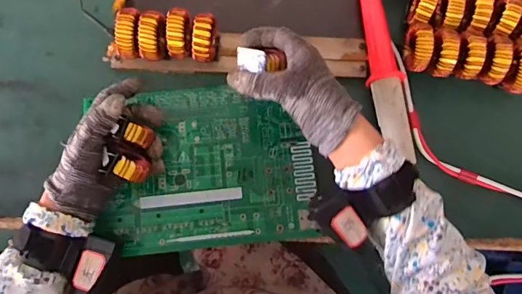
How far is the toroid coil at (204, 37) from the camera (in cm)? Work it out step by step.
Edges: (205, 13), (203, 62)
Actual size ≈ 5.5 cm
Size in the image = √((205 - 203)² + (62 - 13)²) = 49 px
Focal length ≈ 420 px
Distance = focal length × actual size / size in the image = 420 × 5.5 / 49 = 47.1 cm
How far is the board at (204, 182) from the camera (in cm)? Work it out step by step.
Edges: (95, 232), (322, 234)
Actual size ≈ 25.4 cm
Size in the image = √((322 - 95)² + (234 - 232)²) = 227 px
Distance = focal length × actual size / size in the image = 420 × 25.4 / 227 = 47.0 cm
